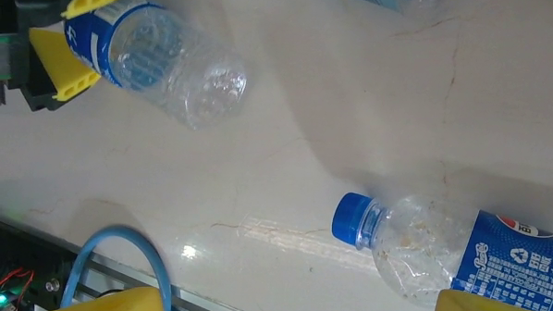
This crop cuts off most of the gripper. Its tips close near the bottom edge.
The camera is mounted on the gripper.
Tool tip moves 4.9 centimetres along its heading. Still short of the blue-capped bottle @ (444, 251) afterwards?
yes
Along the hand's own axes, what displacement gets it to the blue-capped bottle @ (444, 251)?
Shift 0.069 metres to the right, 0.036 metres down and 0.069 metres forward.
